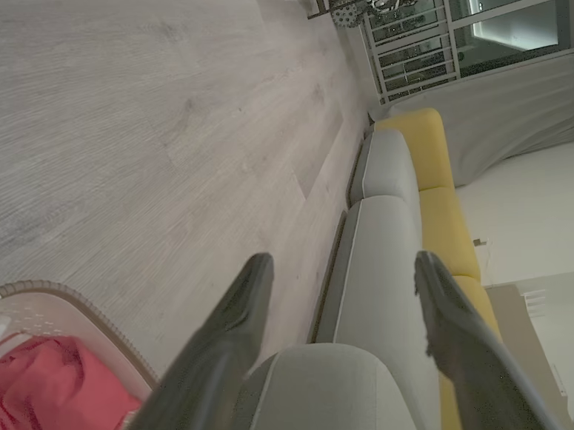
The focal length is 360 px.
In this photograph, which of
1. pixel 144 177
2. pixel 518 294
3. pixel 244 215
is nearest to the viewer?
pixel 144 177

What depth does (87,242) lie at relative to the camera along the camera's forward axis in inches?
23.23

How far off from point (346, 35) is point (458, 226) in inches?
80.38

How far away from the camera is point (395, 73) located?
3596mm

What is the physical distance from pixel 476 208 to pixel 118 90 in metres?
3.040

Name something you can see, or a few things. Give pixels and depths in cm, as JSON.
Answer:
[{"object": "clothing", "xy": [14, 409], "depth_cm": 35.9}]

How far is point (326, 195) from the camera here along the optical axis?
1.717m

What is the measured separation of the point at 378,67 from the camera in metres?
3.606

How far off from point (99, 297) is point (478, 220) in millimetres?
2938

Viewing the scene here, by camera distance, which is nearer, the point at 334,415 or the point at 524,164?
the point at 334,415

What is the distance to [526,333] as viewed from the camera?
69.74 inches

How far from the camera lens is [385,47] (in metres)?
3.520

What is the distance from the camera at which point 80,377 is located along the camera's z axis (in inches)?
15.15

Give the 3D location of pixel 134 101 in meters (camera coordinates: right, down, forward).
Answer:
(-0.283, -0.215, 0.741)

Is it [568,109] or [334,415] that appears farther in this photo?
[568,109]

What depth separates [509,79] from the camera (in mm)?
3150

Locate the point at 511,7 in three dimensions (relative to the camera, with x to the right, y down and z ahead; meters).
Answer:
(2.096, -1.988, 3.095)

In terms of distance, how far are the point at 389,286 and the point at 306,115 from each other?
0.895 m
